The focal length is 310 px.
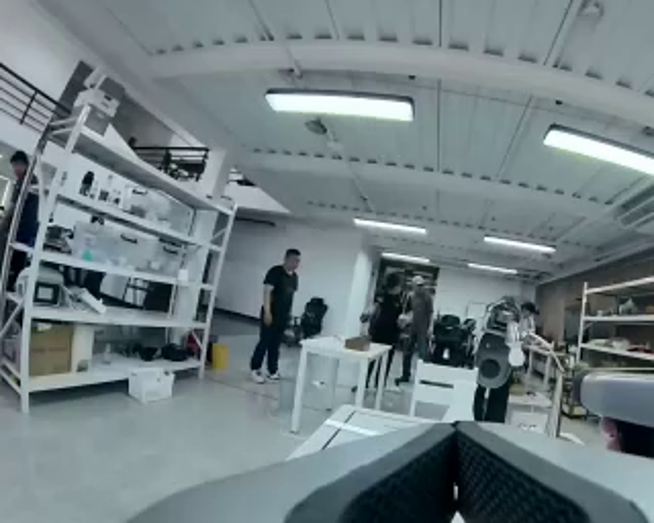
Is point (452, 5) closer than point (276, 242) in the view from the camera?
Yes

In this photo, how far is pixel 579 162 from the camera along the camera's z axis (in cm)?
229.2

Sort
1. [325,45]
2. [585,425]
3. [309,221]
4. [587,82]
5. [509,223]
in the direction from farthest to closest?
[309,221] → [509,223] → [585,425] → [325,45] → [587,82]

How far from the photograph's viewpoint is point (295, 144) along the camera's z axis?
3.98 meters

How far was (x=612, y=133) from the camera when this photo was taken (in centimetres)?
172.9

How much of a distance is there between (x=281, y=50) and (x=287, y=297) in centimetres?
257.3

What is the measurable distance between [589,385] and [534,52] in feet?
7.43

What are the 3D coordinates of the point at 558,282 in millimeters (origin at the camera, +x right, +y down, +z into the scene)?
(4014, 389, 4355)

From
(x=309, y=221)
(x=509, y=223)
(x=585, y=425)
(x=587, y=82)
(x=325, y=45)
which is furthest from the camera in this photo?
(x=309, y=221)

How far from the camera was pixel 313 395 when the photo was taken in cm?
339.5

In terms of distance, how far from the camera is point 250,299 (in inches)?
233.82

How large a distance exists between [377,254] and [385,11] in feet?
13.28

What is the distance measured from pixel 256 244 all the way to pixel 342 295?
191.3cm

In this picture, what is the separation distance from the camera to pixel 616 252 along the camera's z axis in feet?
10.82

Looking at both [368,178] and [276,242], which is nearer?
[368,178]

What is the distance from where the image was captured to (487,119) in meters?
2.33

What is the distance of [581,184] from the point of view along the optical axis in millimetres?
2648

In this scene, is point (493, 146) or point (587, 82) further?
point (493, 146)

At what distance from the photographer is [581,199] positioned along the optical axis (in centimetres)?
289.8

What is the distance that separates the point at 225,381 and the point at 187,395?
0.67 metres

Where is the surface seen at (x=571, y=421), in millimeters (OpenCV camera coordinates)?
(2813, 2058, 2677)

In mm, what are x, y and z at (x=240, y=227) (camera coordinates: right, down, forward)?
(-1650, -627, 6134)

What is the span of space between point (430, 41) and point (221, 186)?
3.13 meters
